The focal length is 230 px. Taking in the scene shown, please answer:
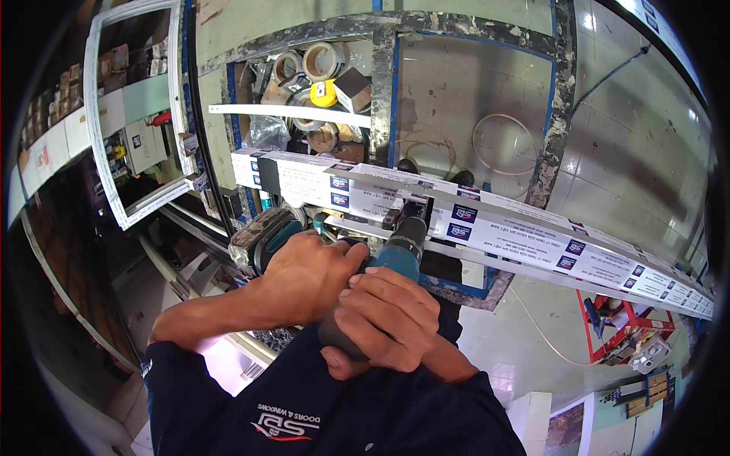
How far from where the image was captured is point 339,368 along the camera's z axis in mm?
174

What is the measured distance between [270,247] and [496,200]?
373mm

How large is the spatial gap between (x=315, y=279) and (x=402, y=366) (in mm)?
117

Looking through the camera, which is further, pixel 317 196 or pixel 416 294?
pixel 317 196

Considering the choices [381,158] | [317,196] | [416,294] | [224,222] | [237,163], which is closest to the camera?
[416,294]

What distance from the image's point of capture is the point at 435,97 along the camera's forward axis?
985 millimetres

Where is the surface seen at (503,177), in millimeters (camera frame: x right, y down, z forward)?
(698, -230, 1038)

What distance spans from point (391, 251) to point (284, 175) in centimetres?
36.5

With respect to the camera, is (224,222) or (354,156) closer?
(354,156)

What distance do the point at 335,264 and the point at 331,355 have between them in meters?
0.089

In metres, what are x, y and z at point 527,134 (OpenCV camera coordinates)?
(0.771, -0.420, 0.873)

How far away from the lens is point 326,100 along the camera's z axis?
0.474m

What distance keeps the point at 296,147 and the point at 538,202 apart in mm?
629

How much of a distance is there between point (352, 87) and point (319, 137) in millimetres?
248

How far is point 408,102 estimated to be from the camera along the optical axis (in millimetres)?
1039

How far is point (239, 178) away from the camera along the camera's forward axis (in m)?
0.579

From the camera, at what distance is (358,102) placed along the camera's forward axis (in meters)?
0.463

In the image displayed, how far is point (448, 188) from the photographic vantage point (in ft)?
1.296

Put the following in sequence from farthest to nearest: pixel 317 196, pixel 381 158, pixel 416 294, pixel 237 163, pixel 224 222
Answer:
pixel 224 222, pixel 237 163, pixel 317 196, pixel 381 158, pixel 416 294

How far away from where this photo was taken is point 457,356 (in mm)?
334

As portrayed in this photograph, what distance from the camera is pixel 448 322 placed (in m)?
0.511

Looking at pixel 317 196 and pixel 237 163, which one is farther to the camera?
pixel 237 163

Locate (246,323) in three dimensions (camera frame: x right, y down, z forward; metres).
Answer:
(-0.132, 0.111, 0.214)
